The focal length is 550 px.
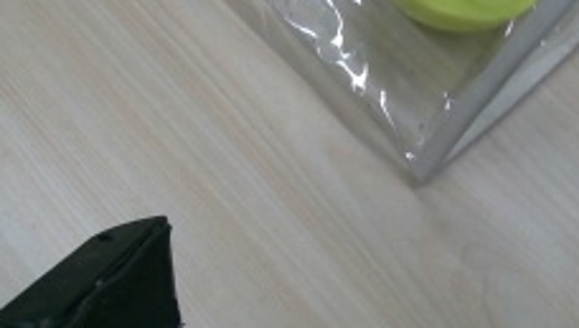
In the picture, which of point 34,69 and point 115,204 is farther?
point 34,69

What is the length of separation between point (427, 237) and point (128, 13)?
0.577 feet

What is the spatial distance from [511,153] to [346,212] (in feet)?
0.260

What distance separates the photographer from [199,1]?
277 millimetres

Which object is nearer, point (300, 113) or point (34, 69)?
point (300, 113)

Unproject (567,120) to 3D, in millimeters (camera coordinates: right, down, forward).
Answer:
(127, -20, 241)

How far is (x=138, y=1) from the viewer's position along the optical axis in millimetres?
281

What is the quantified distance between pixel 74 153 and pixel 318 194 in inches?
4.42

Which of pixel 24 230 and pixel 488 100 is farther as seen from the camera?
pixel 24 230

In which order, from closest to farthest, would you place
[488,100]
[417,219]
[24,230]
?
[488,100] → [417,219] → [24,230]

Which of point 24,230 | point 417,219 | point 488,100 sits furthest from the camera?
point 24,230

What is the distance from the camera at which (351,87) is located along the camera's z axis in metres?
0.257

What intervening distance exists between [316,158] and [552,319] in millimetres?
125

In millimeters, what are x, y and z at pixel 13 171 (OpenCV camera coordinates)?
(-122, 4, 266)

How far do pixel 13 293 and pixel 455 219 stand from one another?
195 mm

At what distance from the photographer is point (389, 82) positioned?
0.255 m

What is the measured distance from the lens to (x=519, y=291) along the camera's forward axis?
22.5 cm

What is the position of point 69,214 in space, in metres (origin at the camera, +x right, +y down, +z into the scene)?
(-0.096, 0.023, 0.258)

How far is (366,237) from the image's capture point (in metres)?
0.239

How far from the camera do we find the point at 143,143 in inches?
10.32

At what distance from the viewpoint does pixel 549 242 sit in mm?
228

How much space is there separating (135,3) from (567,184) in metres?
0.218

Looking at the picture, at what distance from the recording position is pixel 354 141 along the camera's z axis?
0.250 meters
